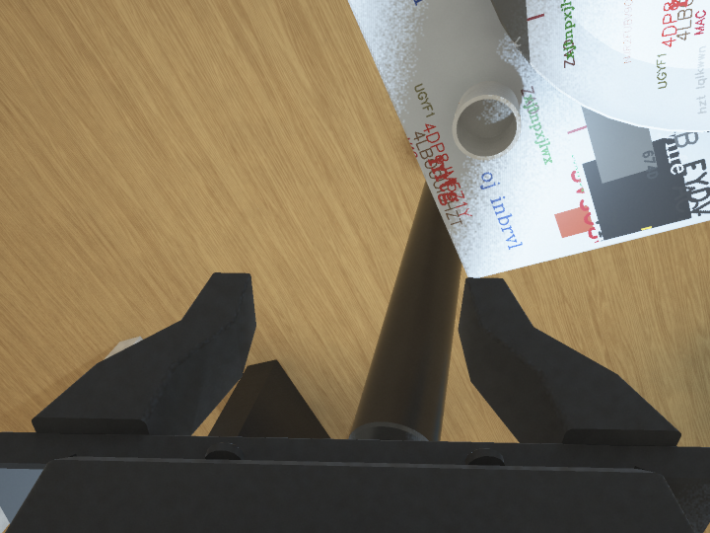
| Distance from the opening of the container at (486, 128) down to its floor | 3.0 cm |
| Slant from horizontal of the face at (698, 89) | 30 degrees |
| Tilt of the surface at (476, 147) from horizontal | 89 degrees |
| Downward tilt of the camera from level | 54 degrees |
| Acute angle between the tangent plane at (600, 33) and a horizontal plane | 1 degree |
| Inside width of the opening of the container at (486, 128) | 3.4 cm |
